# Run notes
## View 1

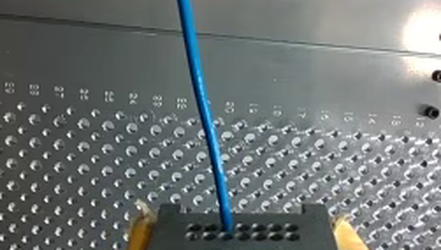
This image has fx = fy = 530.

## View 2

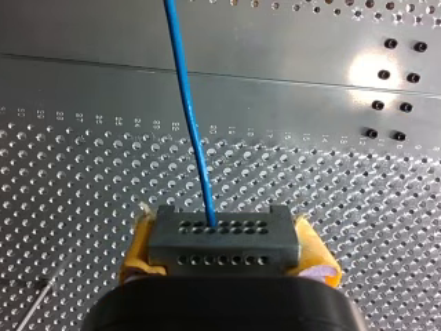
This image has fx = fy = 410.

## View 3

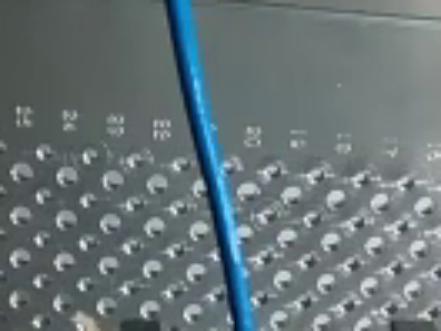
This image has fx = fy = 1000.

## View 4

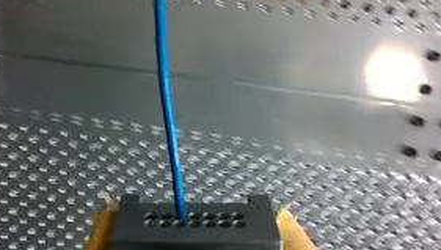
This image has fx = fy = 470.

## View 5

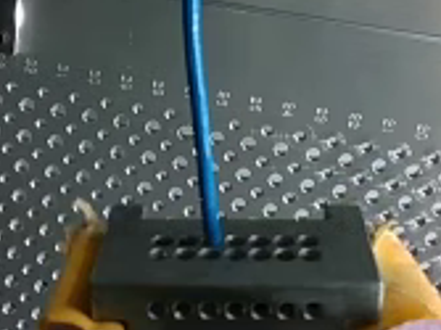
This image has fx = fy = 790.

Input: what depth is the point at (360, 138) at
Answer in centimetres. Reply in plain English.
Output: About 47 cm.
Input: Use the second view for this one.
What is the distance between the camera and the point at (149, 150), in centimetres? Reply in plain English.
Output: The camera is 44 cm from the point at (149, 150).
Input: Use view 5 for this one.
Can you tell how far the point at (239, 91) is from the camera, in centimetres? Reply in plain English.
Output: Close to 47 cm.
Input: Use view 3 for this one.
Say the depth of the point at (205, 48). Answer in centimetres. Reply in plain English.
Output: Roughly 43 cm from the viewpoint.
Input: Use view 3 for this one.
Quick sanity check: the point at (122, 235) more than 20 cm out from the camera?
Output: Yes.
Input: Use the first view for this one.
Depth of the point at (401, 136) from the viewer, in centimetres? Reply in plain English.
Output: It's about 44 cm away.
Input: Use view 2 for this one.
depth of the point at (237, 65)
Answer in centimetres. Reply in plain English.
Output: That's 42 cm.
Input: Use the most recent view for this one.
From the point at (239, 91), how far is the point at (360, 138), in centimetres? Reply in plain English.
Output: Approximately 8 cm.
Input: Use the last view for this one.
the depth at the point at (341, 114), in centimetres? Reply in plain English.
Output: The depth is 47 cm.
